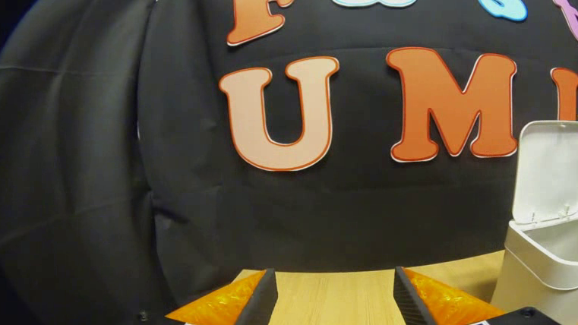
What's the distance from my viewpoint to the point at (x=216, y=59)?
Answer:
I'd estimate 0.593 m.
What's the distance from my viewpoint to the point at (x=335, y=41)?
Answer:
I'd estimate 0.507 m.
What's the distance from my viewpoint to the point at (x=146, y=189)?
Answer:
I'd estimate 0.640 m.
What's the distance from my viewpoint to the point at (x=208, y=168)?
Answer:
I'd estimate 0.641 m.
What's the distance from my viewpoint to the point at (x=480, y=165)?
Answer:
I'd estimate 0.478 m.
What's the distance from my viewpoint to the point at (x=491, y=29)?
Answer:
I'd estimate 0.387 m.
